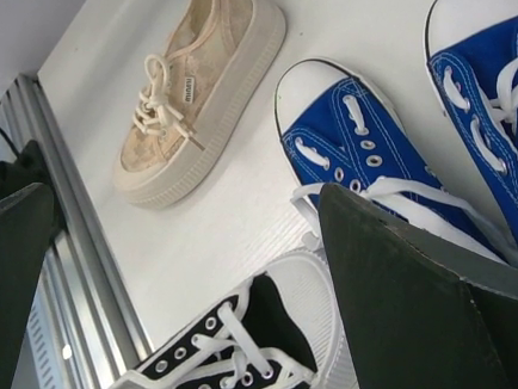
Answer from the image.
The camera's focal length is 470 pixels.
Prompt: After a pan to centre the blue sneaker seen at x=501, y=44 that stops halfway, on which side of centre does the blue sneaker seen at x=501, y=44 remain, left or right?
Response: right

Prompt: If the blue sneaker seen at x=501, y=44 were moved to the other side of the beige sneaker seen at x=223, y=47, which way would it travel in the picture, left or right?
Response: left

